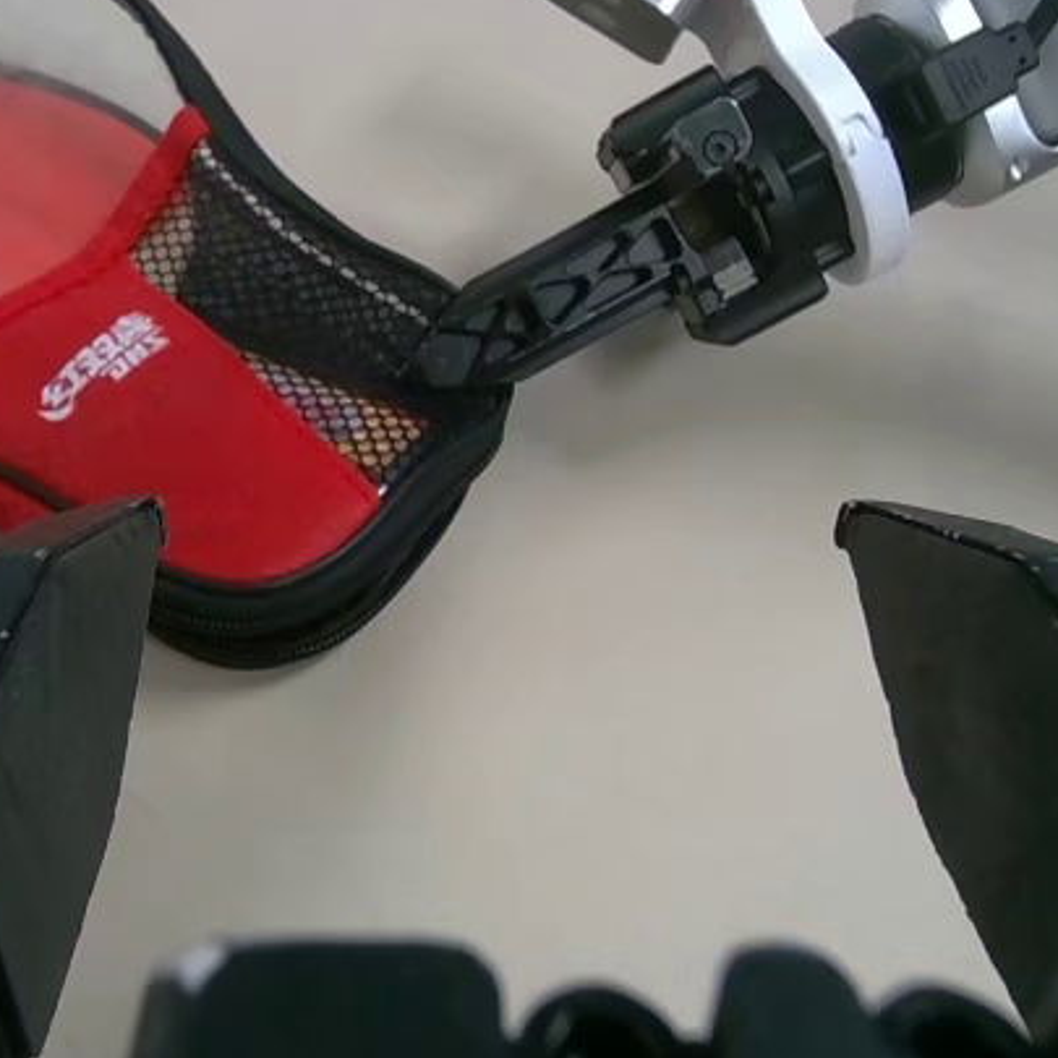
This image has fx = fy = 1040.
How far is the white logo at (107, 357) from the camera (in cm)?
26.4
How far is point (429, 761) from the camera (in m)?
0.215
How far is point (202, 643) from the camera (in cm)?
22.3
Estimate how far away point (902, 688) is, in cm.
9.2
